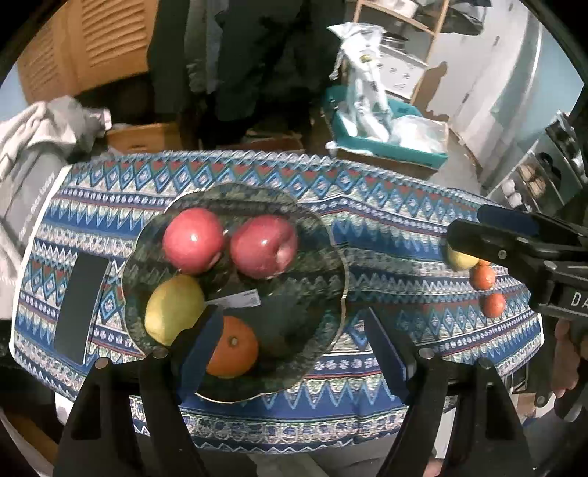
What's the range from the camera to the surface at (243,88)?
Approx. 40.4 cm.
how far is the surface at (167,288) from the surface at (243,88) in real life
Approx. 44.7 cm.
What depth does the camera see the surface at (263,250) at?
Approx. 22.1 cm.
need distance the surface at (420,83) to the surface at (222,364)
Approx. 92.7 cm.
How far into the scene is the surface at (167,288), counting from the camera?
Approx. 19.7 cm.
